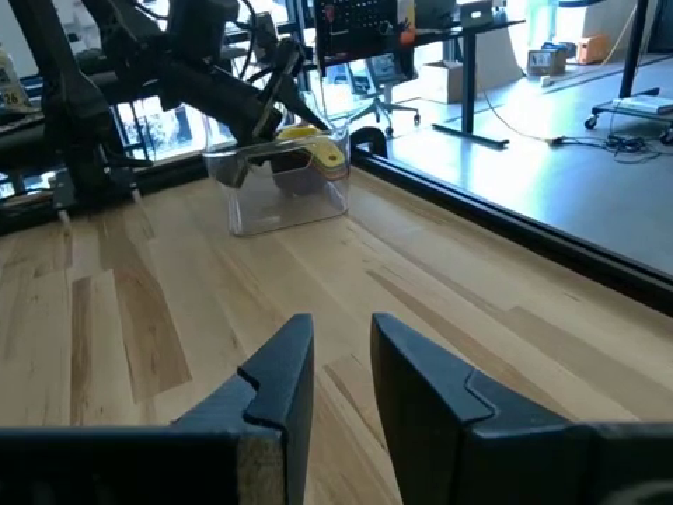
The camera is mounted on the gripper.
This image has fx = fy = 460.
The camera sees the basket seen at (268, 215) at a depth of 0.556 m.
The Euclidean distance from the basket seen at (268, 215) to the spot at pixel (663, 314) measures 0.393 m.
The range from the camera to the spot at pixel (537, 162) is 2.802 m.
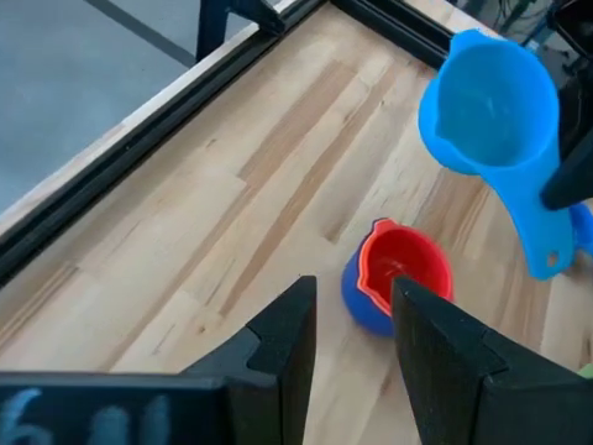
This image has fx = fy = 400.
The camera sees the spot at pixel (294, 373) at a depth of 0.070 m.
The Euclidean distance from the light blue cup seen at (492, 104) to the red cup seen at (407, 265) measures 0.170 m.
The range from the camera to the light blue cup seen at (492, 104) is 0.215 m.
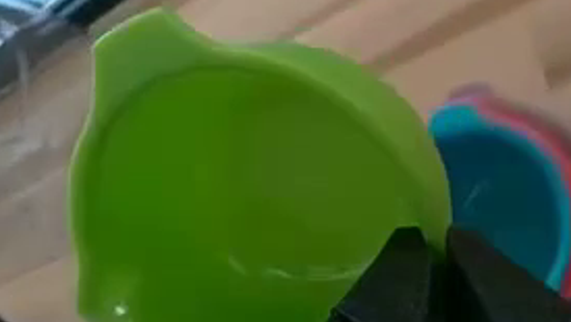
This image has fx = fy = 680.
The camera sees the spot at pixel (453, 262) at a depth of 0.090 m.
The Euclidean distance from the spot at pixel (79, 206) to the green measuring cup seen at (241, 215) measures 0.030 m.
The range from the camera to the green measuring cup seen at (241, 215) is 0.137 m.
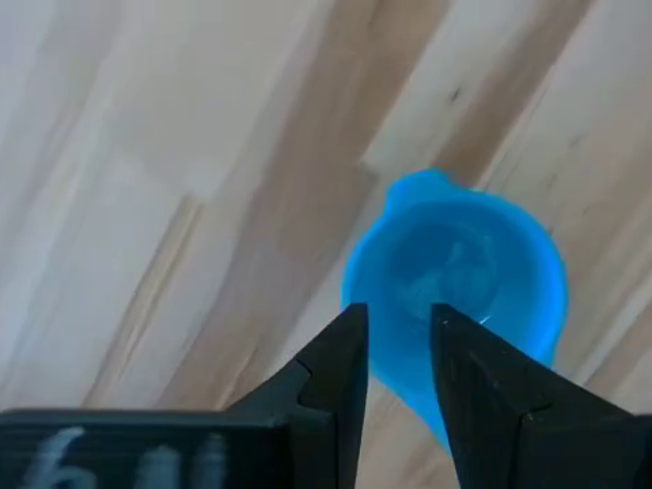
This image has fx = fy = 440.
The camera sees the spot at pixel (106, 264) at a depth of 0.201 m.
The Euclidean distance from the light blue cup seen at (459, 283) to the spot at pixel (40, 317) measures 0.188 m.
The range from the camera to the light blue cup seen at (459, 283) is 0.171 m.
